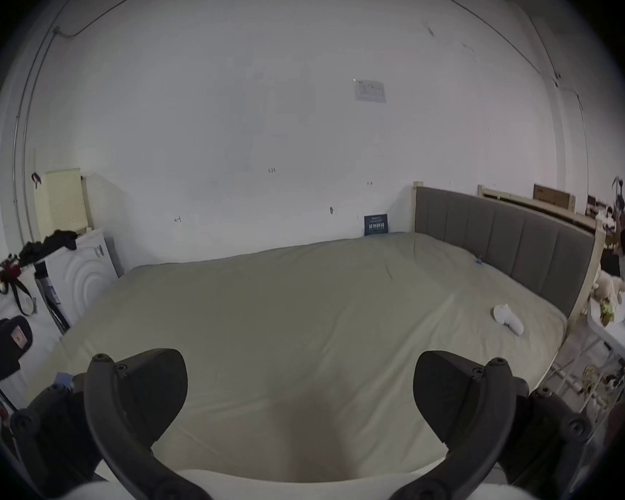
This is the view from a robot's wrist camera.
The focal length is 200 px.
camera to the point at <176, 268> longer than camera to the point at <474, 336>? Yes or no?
yes
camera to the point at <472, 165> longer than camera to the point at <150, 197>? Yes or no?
yes
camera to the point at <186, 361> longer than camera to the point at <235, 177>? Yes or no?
no
